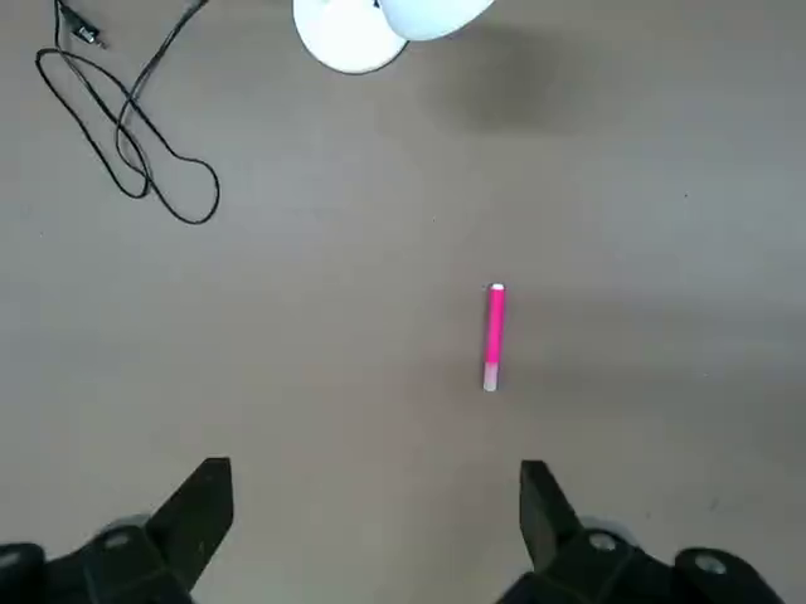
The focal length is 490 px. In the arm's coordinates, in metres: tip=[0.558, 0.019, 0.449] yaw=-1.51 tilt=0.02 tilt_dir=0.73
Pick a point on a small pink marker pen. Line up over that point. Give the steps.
Small pink marker pen: pixel (496, 290)
Going straight down, the gripper lands at: (409, 310)
Offset right in the picture ≈ 0.104 m
Offset up in the picture ≈ 0.027 m
Picture right, in the arm's axes = (cos(yaw), sin(yaw)) = (cos(-1.51), sin(-1.51)) = (0.061, -0.998)
Picture up, in the arm's axes = (-sin(yaw), cos(yaw)) = (0.998, 0.061)
Move = offset right · picture right + offset up · picture up = 0.104 · (0.061, -0.998) + 0.027 · (0.998, 0.061) = (0.033, -0.102) m
New position = tip + move = (0.558, 0.019) + (0.033, -0.102) = (0.591, -0.083) m
Length of the move = √(0.033² + (-0.102)²) = 0.107 m
Lined up before moving (within 0.02 m)? 0.107 ≥ 0.02, so no
